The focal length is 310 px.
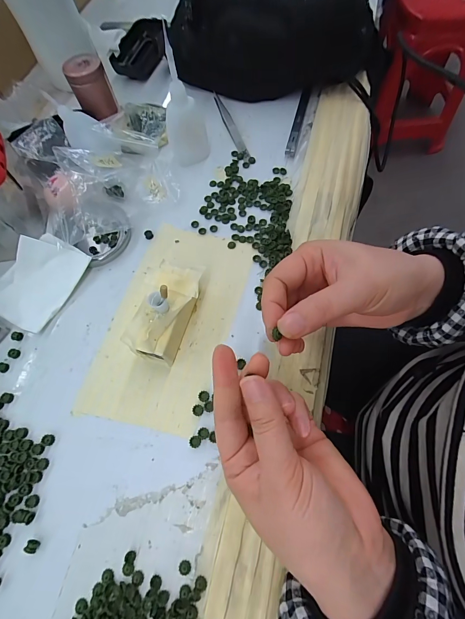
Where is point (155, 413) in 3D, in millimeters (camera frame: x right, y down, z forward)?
(-64, 86, 253)

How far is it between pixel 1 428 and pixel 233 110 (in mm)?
426

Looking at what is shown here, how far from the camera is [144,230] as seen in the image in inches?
12.67

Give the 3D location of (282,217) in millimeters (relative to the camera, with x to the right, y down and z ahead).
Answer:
(52, -96, 317)

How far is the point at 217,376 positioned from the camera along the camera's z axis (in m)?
0.191

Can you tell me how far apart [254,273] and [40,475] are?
0.808 ft

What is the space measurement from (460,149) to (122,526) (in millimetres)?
1727

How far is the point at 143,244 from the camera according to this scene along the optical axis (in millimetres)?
319

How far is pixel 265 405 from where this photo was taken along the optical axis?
17.1 cm

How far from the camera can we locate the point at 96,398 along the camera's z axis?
0.261 meters

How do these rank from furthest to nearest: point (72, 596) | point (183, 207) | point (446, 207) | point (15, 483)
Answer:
point (446, 207), point (183, 207), point (15, 483), point (72, 596)

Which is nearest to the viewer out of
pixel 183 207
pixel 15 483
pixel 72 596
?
pixel 72 596

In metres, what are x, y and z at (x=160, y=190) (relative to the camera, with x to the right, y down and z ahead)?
(-0.081, -0.134, 0.345)

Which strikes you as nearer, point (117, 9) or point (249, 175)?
point (249, 175)

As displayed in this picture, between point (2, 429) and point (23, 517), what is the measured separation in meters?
0.070

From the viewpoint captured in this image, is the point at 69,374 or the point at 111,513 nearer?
the point at 111,513

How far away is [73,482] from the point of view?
239 millimetres

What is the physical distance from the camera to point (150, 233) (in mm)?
322

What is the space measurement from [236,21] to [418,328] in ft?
1.258

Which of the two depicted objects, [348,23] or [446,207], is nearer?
[348,23]

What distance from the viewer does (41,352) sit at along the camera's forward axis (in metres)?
0.282

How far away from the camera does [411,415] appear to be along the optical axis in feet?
0.930

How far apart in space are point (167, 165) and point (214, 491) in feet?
1.089
